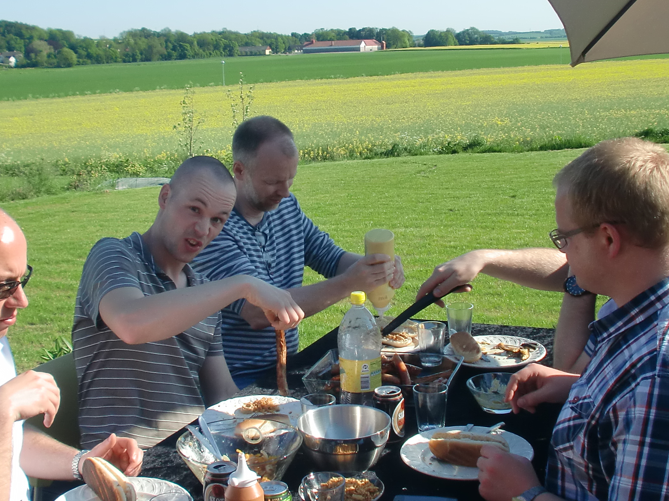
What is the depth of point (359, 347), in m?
2.08
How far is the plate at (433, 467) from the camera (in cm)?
195.7
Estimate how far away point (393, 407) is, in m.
2.05
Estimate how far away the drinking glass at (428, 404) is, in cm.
206.0
